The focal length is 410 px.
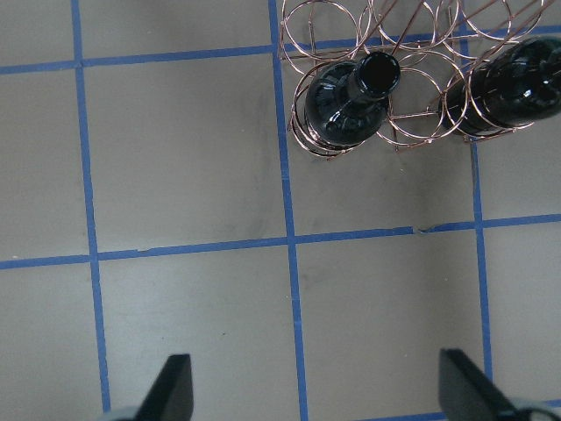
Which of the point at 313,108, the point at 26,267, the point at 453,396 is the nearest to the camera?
the point at 453,396

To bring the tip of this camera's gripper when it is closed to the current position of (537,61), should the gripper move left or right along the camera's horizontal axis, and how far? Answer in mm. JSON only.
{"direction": "right", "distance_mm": 201}

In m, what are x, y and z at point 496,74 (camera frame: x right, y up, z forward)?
(0.195, 0.123, 0.372)

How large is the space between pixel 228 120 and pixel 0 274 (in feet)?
1.112

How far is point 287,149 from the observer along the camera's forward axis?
1.653 feet

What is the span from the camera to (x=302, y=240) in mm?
506

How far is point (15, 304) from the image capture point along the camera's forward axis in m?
0.498

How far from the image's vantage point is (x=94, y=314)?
1.643 feet

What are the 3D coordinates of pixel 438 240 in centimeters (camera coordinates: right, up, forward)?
(19.3, -4.1, 51.1)

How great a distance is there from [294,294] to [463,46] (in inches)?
14.81

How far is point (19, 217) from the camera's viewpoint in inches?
19.54

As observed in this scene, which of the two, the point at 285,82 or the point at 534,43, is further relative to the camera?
the point at 285,82

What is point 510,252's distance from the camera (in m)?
0.513

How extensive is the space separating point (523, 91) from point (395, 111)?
0.175m

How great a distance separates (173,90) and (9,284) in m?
0.313

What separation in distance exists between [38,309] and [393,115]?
1.647 feet

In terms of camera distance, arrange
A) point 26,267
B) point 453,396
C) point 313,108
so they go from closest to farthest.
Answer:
point 453,396, point 313,108, point 26,267

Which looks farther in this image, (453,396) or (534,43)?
(534,43)

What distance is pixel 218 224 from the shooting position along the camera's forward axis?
50.3cm

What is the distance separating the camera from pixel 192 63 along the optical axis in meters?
0.499

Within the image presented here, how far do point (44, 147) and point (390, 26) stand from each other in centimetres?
45.4

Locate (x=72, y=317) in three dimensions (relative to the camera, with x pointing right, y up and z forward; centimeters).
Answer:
(-26.4, -13.5, 50.0)

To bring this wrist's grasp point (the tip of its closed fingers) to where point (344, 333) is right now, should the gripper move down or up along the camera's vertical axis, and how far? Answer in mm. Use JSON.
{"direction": "down", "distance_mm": 98}

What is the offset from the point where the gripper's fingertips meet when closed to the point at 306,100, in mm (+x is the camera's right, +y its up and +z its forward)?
(8, 154, 195)

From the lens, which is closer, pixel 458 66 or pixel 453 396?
pixel 453 396

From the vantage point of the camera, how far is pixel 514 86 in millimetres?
352

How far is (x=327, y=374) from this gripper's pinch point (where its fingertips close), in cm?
38.3
